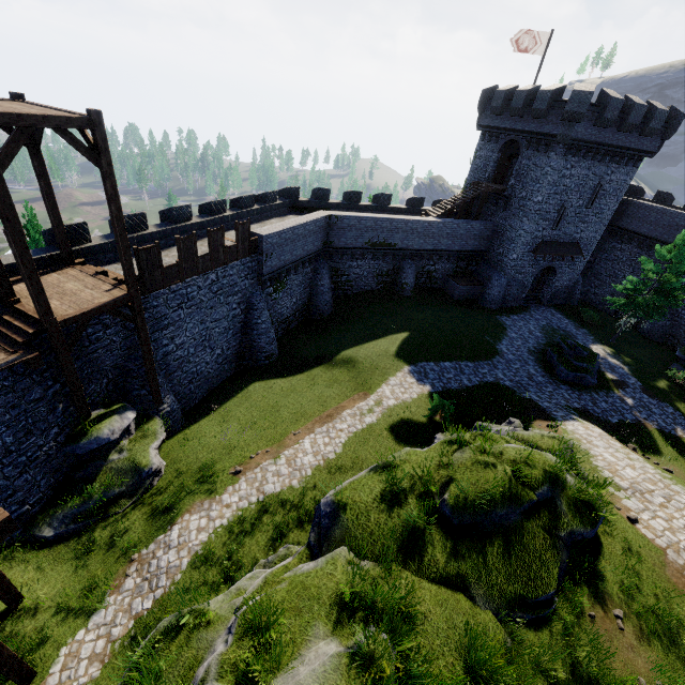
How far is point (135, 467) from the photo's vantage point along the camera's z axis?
14141 mm

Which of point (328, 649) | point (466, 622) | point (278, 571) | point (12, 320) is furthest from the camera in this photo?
point (12, 320)

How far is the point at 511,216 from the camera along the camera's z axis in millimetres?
30656

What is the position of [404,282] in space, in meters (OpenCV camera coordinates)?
(5.72, -5.62, 31.84)

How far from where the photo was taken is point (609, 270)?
119 ft

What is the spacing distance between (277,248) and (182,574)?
17.6 meters

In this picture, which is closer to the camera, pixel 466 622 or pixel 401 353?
pixel 466 622

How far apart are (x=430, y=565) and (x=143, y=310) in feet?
48.8

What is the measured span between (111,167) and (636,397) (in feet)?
103

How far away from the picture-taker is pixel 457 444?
37.5 ft

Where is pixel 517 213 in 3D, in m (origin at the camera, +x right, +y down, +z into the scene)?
(15.33, -11.30, 30.00)

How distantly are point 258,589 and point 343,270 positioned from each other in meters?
25.7

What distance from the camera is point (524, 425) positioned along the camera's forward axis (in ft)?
57.1

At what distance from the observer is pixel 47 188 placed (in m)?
12.9

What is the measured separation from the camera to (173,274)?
16172 millimetres

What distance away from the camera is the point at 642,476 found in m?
13.0

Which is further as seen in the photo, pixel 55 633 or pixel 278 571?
pixel 55 633

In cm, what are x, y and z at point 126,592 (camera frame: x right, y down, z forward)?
(-691, 800, 1097)

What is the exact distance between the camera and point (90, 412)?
13.5 m

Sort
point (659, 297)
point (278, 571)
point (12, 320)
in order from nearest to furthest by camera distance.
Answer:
point (278, 571) → point (12, 320) → point (659, 297)

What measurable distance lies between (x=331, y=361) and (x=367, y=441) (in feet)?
28.1

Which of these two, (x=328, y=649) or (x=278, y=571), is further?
(x=278, y=571)

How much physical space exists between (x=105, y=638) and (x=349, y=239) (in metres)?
26.2
